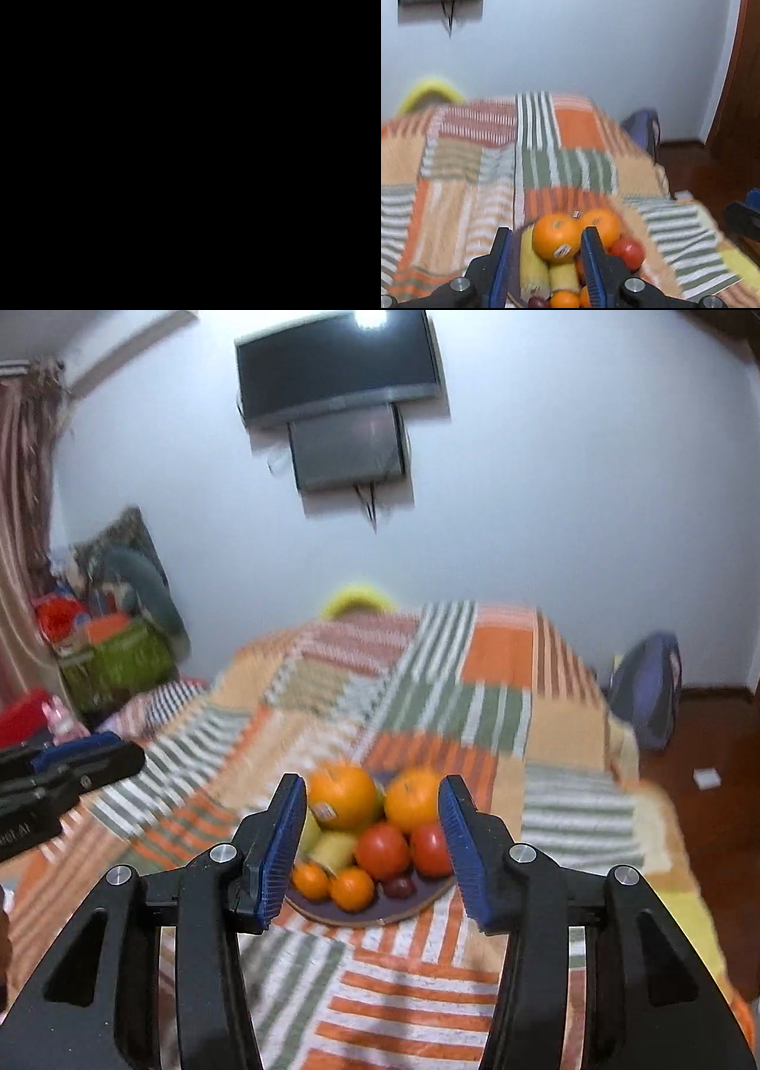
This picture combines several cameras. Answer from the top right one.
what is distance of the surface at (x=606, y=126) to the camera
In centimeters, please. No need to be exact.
73 cm.

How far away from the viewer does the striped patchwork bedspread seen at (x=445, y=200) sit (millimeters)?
406 mm.

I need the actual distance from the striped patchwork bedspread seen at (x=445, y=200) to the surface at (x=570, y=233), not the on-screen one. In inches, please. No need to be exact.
9 in.

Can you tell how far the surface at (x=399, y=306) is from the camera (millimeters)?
59 mm.

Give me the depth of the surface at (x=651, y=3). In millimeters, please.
1391 mm.

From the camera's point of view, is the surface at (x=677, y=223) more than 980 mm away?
No.

